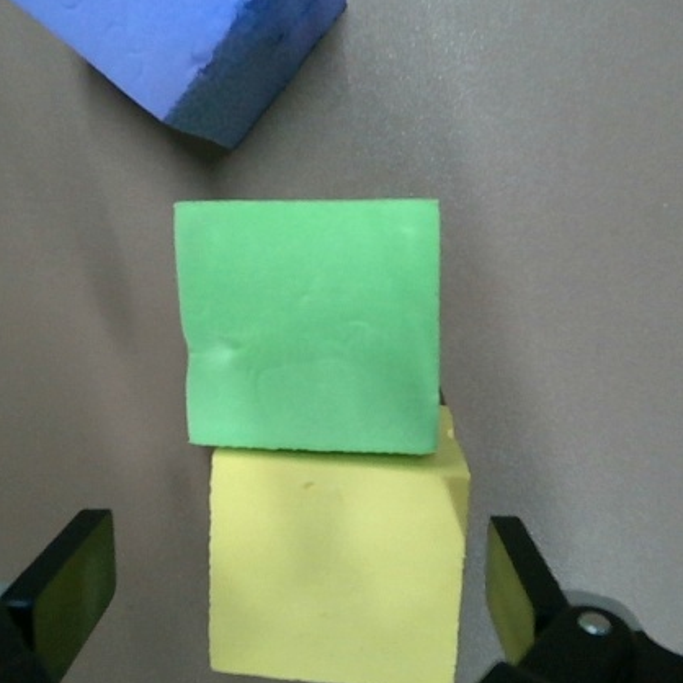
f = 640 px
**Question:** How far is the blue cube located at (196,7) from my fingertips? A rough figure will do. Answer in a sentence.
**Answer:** From the end effector fingertips to the blue cube located at (196,7) it is 13 centimeters.

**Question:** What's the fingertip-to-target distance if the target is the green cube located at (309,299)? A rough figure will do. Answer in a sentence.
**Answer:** The gap from the gripper tips to the green cube located at (309,299) is around 7 centimeters.

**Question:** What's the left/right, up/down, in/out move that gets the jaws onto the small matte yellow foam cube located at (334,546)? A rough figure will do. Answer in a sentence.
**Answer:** To bring the fingertips to the small matte yellow foam cube located at (334,546), the gripper must move 1 centimeter to the right, 0 centimeters up and 1 centimeter back.

